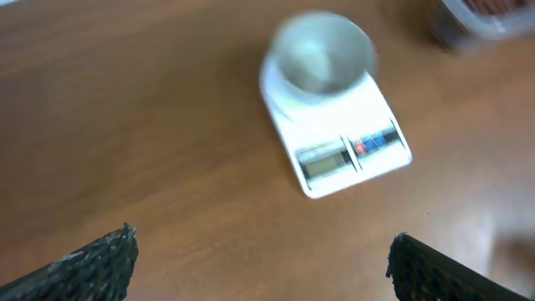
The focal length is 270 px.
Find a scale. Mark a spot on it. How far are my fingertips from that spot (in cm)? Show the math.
Where the fingertips would meet: pixel (265, 247), depth ≈ 9.5 cm
Scale: pixel (340, 134), depth ≈ 36.0 cm
Ahead = object depth - fingertip depth = 36.0 - 9.5 = 26.5 cm
Right of the fingertips ≈ 9.7 cm
Down from the fingertips ≈ -5.6 cm
Straight-line distance = √(ahead² + right² + down²) = √(26.5² + 9.7² + (-5.6)²) = 28.8 cm
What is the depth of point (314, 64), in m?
0.37
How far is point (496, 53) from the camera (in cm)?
42.3
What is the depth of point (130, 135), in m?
0.39
